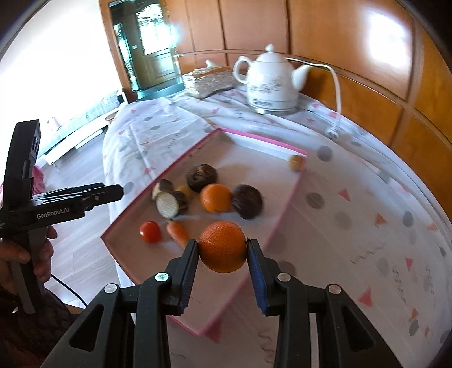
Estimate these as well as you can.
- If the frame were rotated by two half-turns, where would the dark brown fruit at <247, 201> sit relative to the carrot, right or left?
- right
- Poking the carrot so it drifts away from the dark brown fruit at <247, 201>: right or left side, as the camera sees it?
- right
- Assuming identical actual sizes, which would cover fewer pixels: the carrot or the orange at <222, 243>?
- the carrot
